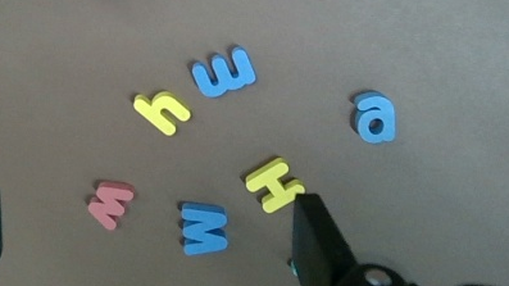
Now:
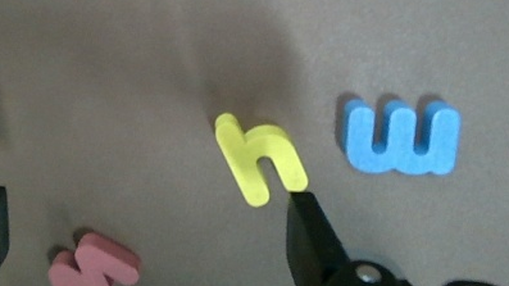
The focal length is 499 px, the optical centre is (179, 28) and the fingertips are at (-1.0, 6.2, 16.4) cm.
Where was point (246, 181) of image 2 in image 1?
[159, 124]
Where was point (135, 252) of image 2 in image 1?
[128, 182]
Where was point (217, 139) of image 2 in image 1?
[135, 108]
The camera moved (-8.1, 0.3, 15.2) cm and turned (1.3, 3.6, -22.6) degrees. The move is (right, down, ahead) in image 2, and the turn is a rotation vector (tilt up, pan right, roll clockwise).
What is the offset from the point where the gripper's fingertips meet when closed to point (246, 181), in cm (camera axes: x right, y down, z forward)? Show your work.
In image 1: (159, 124)
Lens distortion: small
Without the rotation = (159, 124) rotated by (-1.3, -3.6, 22.6) degrees = (90, 115)
Shift in x = 90 - 246 = -156 px
Pixels from centre = 90 - 179 = -89 px
Depth = (focal length * move right - pixels from centre * move ahead) / shift = (499 * (-8.1) - (-89) * 15.2) / (-156) = (-4041.9 - (-1352.8)) / (-156) = -2689.1 / (-156) = 17.2 cm
Right of the camera = (x - centre x) * depth / focal length = (246 - 179) * 17.2 / 499 = 2.3 cm
Down from the camera = (y - centre y) * depth / focal length = (181 - 28) * 17.2 / 499 = 5.3 cm
From the fingertips = (right, down, depth) - fingertips = (2.3, 5.3, 17.2) - (-1.0, 6.2, 16.4) = (3.3, -0.9, 0.8) cm
Between the fingers? maybe
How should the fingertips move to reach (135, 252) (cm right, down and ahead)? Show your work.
In image 1: (128, 182)
Lens distortion: small
Without the rotation = (128, 182) rotated by (-1.3, -3.6, 22.6) degrees = (38, 158)
Shift in x = 38 - 135 = -97 px
Pixels from centre = 38 - 179 = -141 px
Depth = (focal length * move right - pixels from centre * move ahead) / shift = (499 * (-8.1) - (-141) * 15.2) / (-97) = (-4041.9 - (-2143.2)) / (-97) = -1898.7 / (-97) = 19.6 cm
Right of the camera = (x - centre x) * depth / focal length = (135 - 179) * 19.6 / 499 = -1.7 cm
Down from the camera = (y - centre y) * depth / focal length = (252 - 28) * 19.6 / 499 = 8.8 cm
From the fingertips = (right, down, depth) - fingertips = (-1.7, 8.8, 19.6) - (-1.0, 6.2, 16.4) = (-0.7, 2.6, 3.2) cm
Between the fingers? no
